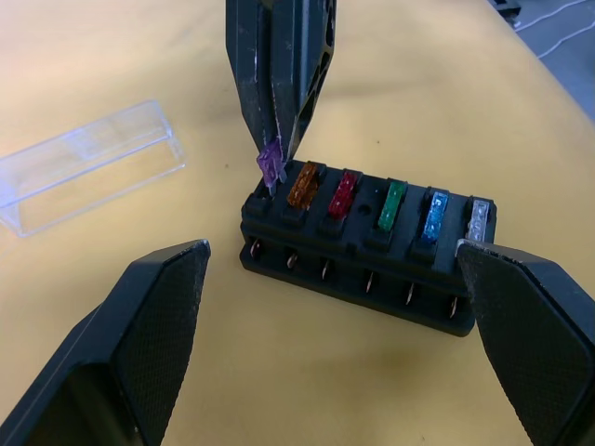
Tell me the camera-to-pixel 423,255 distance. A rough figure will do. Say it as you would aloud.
twelve centimetres

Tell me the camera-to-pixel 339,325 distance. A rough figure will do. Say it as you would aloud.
fourteen centimetres

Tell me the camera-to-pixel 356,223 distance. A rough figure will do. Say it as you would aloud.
fourteen centimetres

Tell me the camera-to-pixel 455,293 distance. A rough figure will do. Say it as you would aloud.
twelve centimetres

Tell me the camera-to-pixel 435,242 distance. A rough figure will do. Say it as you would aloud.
twelve centimetres

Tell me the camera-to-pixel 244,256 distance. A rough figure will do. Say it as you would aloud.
sixteen centimetres

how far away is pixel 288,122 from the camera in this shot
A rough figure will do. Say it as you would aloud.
twelve centimetres

